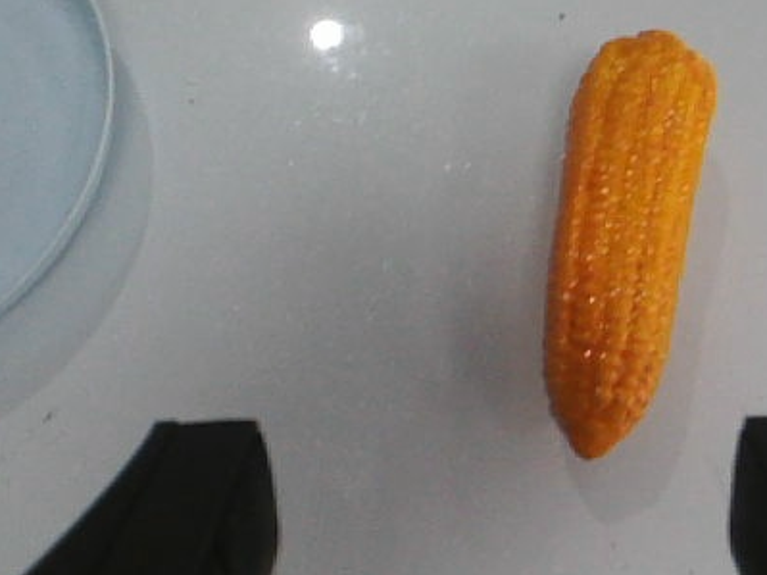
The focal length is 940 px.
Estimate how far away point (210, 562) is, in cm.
8.9
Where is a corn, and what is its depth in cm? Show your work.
Position in the image: (646, 99)
Edge pixels: (577, 453), (657, 32)
Size in the image = sqrt((657 - 577)**2 + (453 - 32)**2) = 429 px
Real size ~ 13.7 cm
Distance = focal length * real size / size in the image = 940 * 13.7 / 429 = 30.0 cm
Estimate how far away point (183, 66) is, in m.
0.354
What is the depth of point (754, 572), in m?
0.105
